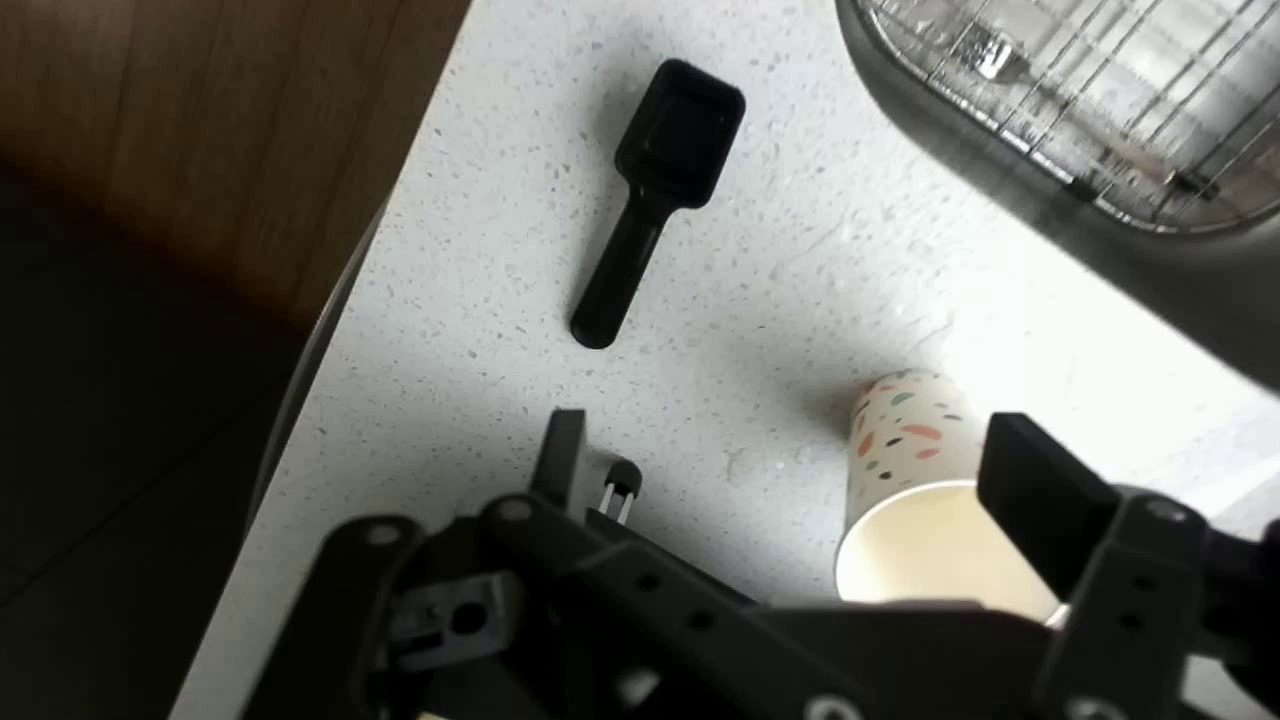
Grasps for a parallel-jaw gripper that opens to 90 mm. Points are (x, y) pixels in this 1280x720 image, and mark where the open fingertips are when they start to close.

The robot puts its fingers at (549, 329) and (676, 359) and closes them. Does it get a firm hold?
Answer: No

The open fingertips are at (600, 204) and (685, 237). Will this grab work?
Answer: Yes

